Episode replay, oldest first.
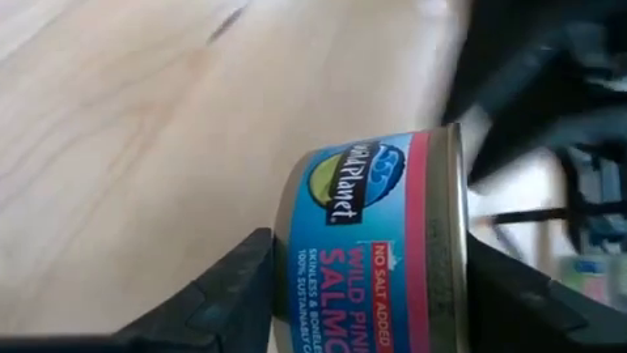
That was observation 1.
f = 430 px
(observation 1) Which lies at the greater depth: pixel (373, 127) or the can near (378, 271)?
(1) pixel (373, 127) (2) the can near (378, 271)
(1)
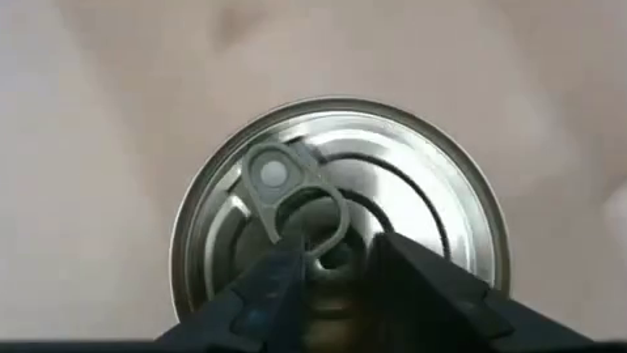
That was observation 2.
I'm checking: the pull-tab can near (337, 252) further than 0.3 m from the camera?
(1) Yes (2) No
(2)
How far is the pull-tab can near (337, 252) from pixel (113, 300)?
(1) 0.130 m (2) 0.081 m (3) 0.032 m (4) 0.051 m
(2)
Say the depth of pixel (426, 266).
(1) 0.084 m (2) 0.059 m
(1)
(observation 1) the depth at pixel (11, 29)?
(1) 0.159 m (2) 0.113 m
(2)
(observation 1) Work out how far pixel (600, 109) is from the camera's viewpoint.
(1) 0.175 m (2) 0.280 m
(1)
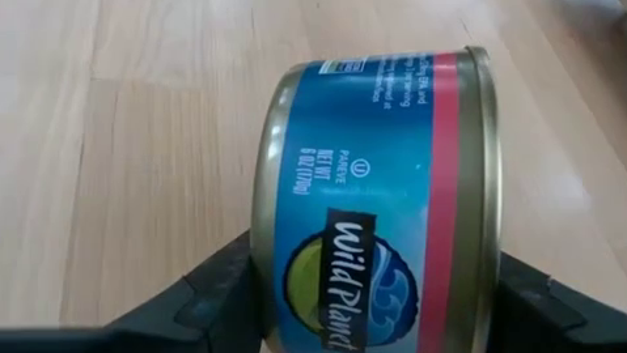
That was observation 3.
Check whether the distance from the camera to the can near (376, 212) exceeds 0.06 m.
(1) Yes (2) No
(1)
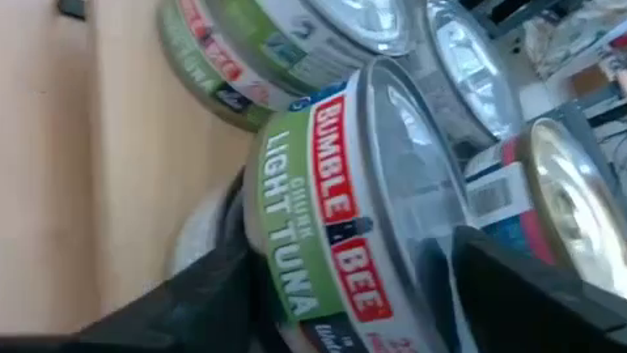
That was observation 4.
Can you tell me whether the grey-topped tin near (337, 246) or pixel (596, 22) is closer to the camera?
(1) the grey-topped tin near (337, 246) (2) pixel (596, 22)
(1)
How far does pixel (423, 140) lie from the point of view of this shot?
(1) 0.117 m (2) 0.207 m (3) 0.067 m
(1)
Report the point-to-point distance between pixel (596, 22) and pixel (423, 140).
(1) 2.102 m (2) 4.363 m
(2)
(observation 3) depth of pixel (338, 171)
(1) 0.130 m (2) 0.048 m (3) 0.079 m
(3)
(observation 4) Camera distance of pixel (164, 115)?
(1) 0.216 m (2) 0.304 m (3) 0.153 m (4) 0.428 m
(3)
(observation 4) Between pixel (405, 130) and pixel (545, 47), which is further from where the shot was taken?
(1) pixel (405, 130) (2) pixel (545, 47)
(2)
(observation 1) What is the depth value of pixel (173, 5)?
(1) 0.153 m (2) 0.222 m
(1)
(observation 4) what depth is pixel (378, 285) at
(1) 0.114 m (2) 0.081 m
(2)
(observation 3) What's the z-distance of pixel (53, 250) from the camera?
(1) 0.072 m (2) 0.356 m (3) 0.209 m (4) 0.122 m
(4)
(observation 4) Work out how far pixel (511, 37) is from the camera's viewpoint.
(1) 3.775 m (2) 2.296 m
(1)
